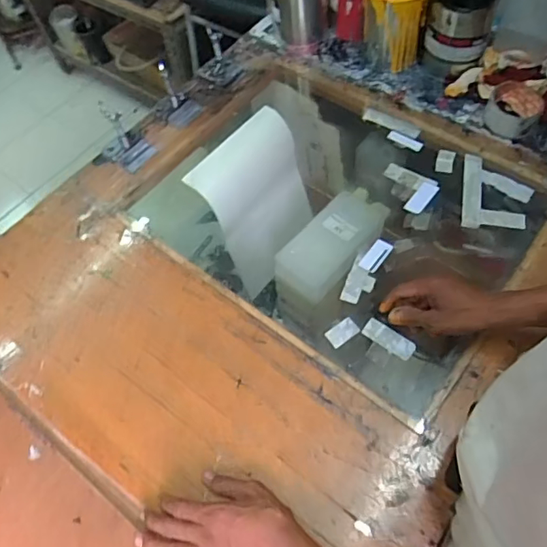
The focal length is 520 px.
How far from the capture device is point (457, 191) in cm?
77.1

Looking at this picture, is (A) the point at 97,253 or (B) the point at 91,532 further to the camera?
(A) the point at 97,253

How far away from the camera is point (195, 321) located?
71.9 cm

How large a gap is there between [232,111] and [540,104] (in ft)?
1.660

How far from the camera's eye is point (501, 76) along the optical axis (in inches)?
33.79

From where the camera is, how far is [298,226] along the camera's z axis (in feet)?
3.215

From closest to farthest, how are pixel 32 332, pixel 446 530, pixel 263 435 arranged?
pixel 446 530 < pixel 263 435 < pixel 32 332

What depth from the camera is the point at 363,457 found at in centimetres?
60.5

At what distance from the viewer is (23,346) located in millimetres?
715

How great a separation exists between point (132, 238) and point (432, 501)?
52.2 centimetres

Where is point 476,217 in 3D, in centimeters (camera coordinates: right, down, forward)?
(29.6, -8.1, 74.8)

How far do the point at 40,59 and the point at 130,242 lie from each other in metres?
1.602

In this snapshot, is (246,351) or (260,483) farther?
(246,351)

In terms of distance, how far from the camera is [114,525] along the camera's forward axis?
59.0 cm

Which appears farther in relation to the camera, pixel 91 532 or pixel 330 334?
pixel 330 334

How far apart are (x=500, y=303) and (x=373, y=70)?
1.719 ft

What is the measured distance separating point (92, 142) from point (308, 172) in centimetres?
107.3

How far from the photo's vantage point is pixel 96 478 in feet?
2.031

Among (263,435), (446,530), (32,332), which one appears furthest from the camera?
(32,332)

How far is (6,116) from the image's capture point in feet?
6.178

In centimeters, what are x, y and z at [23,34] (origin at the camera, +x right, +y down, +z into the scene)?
(-98.2, -93.8, 206.9)

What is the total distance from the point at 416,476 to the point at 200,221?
3.380 ft

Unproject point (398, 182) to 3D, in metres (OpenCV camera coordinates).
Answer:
(0.192, -0.141, 0.792)
